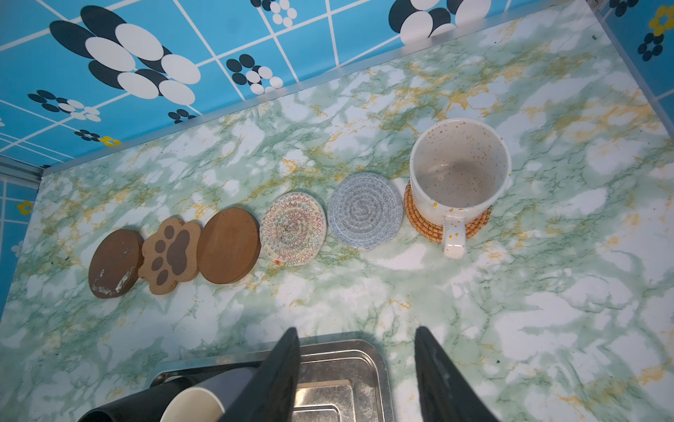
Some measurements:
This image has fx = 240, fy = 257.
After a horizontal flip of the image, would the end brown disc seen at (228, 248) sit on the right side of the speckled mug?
Yes

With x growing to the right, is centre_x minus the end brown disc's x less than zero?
No

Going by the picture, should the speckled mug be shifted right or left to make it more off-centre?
Right

